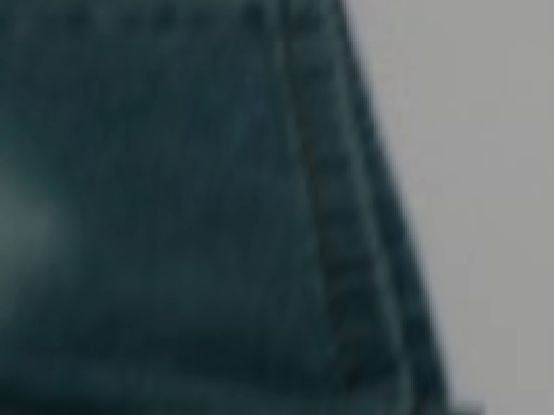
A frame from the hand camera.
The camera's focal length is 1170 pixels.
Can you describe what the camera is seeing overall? The view is a blurry close-up of dark blue fabric that looks like denim, with stitched seams running down near its right edge. A plain light grey surface fills the right side. There is a paler patch at the left edge of the fabric.
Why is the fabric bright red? It isn't red; it's dark blue.
Give the depth of the point @ (371, 298) relative to the camera. Approx. 0.307 m.
Along the viewing direction, how far away is pixel (371, 244)? Approx. 0.319 m.
Say how far the point @ (371, 298) is from pixel (118, 27). Approx. 0.127 m.
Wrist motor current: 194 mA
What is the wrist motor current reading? The wrist motor current is 194 mA.
